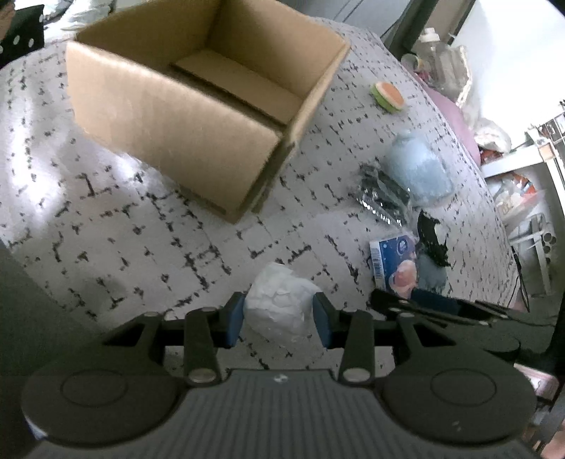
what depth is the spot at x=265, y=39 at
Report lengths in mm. 227
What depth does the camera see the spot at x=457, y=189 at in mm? 388
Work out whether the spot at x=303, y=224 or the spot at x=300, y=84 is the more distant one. spot at x=300, y=84
